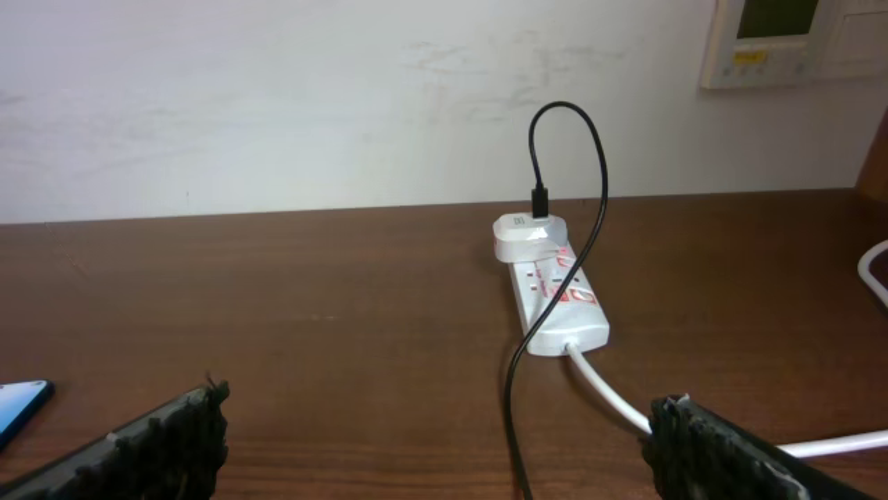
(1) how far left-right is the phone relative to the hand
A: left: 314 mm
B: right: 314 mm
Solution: A
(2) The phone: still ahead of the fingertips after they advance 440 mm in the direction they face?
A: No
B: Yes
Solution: A
